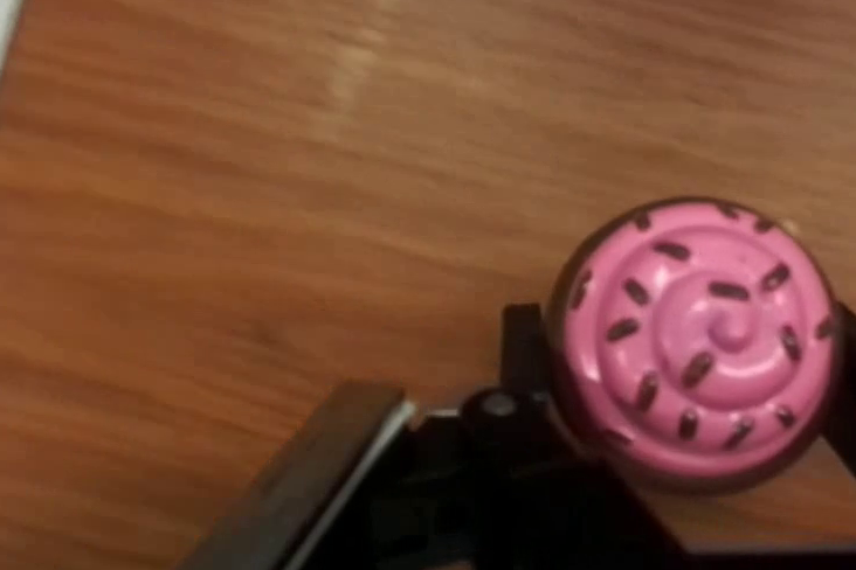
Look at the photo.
Question: I'm about to grab the cupcake. How wide is it? Say it as you would aloud.
Answer: Five centimetres

